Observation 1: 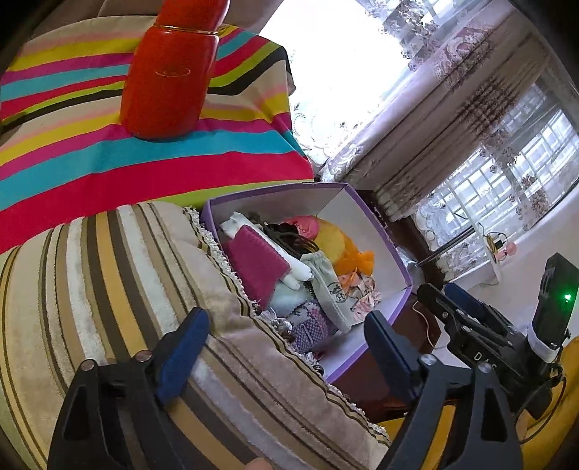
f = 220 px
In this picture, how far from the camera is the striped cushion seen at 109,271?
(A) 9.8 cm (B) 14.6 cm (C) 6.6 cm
A
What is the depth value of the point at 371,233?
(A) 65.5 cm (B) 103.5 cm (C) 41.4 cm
C
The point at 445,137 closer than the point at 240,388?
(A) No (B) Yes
A
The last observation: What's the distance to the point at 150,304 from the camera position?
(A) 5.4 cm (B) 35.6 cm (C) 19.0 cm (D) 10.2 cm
D
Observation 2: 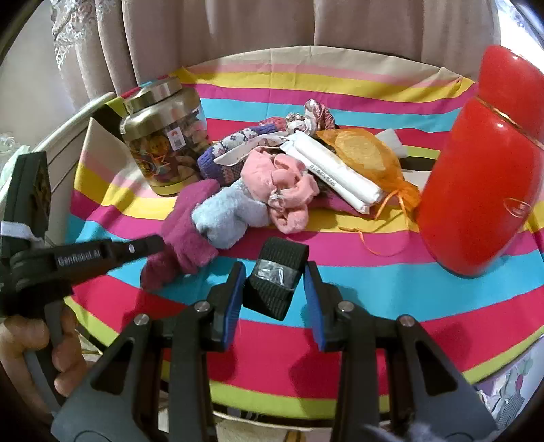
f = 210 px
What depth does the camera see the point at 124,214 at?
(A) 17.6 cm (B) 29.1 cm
B
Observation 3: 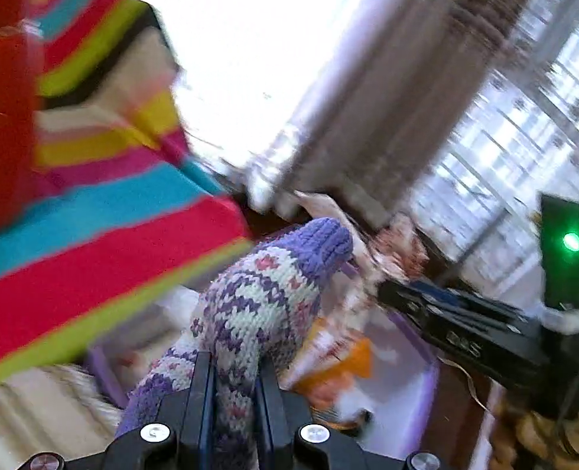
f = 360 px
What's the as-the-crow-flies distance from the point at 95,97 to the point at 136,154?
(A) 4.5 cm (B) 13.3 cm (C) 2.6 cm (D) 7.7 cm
B
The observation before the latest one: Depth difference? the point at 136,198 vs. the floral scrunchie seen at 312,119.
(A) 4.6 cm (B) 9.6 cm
A
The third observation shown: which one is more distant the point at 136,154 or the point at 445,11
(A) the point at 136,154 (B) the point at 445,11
B
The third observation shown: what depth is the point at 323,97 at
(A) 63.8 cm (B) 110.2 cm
B
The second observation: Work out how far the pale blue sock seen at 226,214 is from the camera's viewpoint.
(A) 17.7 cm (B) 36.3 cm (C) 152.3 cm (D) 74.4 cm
A
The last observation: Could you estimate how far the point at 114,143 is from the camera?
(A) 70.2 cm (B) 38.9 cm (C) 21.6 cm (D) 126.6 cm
B
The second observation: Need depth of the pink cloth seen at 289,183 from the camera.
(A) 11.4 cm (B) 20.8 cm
B
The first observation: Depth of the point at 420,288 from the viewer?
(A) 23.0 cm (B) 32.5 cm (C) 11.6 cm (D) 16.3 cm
D
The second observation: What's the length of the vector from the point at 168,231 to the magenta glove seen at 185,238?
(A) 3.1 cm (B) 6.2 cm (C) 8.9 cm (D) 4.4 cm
A
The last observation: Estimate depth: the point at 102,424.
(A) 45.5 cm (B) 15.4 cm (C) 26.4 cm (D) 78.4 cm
B
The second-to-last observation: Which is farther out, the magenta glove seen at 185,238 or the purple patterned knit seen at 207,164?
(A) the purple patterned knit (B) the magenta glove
A
